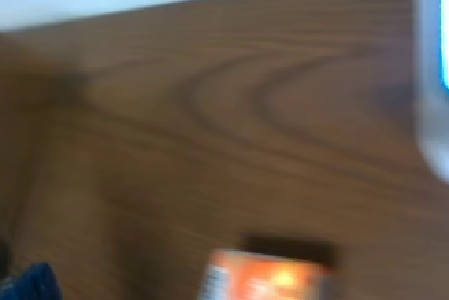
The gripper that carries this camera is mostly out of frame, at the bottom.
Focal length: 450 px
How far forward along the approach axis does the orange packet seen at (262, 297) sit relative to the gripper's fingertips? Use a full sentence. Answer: The axial distance from the jaws to the orange packet seen at (262, 297) is 4.7 inches.
